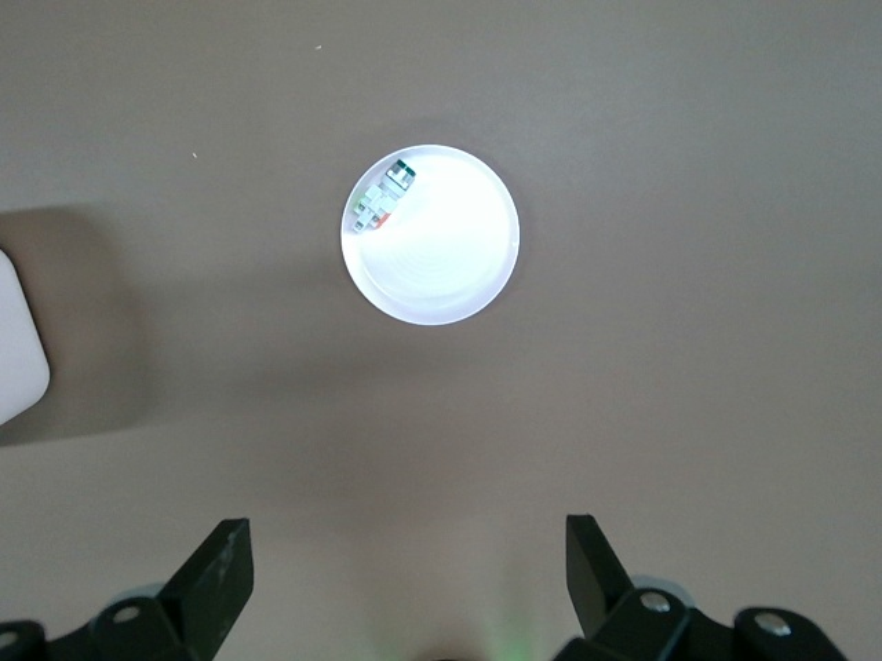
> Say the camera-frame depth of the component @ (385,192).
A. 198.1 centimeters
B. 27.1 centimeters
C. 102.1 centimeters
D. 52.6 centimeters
D. 52.6 centimeters
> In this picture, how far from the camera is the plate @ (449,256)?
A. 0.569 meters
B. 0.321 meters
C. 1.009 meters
A. 0.569 meters
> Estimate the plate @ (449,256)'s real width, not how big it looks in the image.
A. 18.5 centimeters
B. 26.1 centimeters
A. 18.5 centimeters
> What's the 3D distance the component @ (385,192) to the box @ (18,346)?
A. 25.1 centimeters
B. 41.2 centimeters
B. 41.2 centimeters
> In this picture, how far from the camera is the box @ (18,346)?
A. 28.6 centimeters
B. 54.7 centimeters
B. 54.7 centimeters
